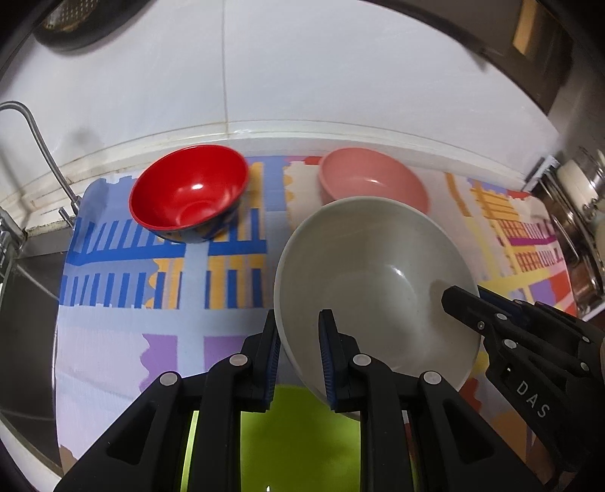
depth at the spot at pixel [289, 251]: 11.3 centimetres
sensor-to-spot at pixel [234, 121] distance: 26.0 centimetres
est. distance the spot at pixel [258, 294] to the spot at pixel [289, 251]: 10.6 centimetres
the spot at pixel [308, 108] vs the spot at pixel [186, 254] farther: the spot at pixel [308, 108]
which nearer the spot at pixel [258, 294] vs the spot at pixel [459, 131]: the spot at pixel [258, 294]
